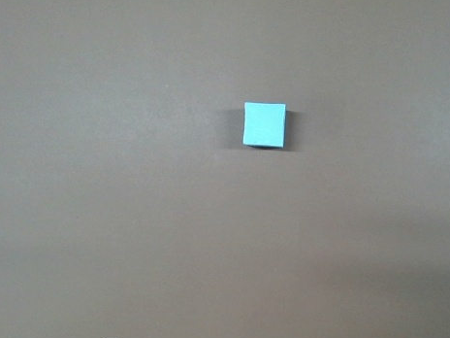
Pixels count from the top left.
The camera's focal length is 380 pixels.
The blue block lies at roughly 0.538 metres from the camera.
